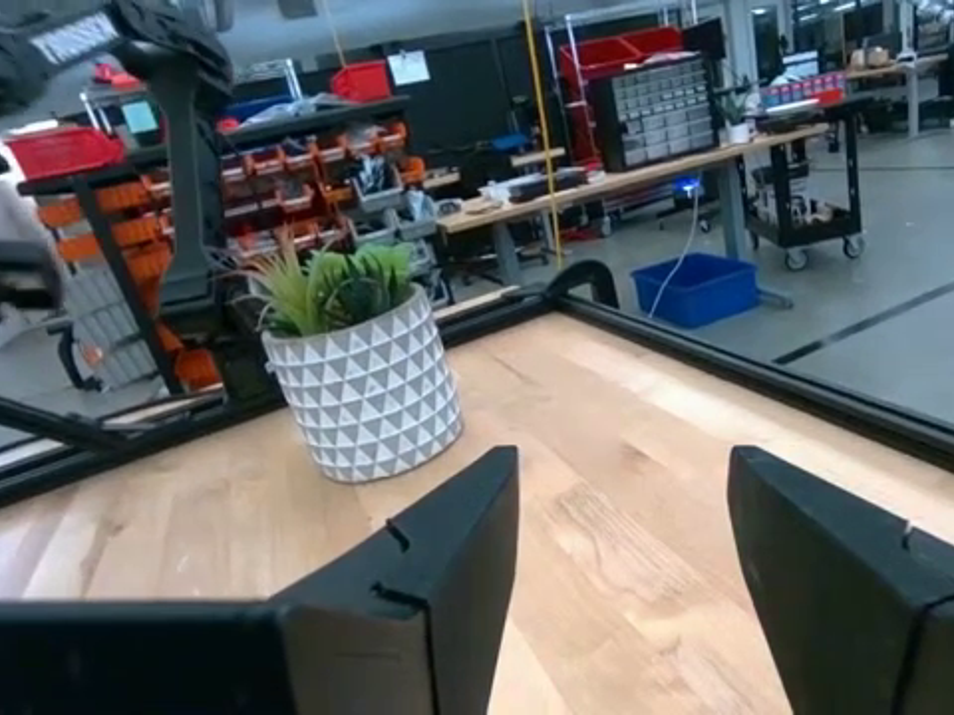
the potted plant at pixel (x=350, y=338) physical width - 12 cm
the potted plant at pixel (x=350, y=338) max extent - 18 cm
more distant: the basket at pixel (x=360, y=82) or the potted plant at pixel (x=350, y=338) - the basket
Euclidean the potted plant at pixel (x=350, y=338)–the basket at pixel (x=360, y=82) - 200 cm
